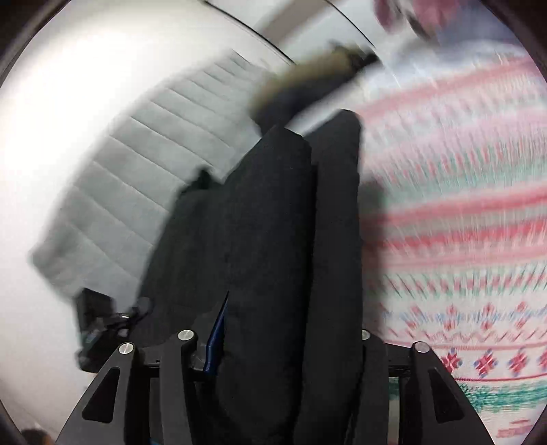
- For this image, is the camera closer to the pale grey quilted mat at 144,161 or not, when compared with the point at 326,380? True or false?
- false
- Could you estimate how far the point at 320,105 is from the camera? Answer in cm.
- 58.6 centimeters, roughly.
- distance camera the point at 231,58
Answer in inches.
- About 40.1 inches.
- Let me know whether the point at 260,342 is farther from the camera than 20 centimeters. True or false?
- false
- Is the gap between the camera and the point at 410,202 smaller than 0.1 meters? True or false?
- false
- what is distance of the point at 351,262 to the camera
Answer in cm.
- 9.2 centimeters or so.
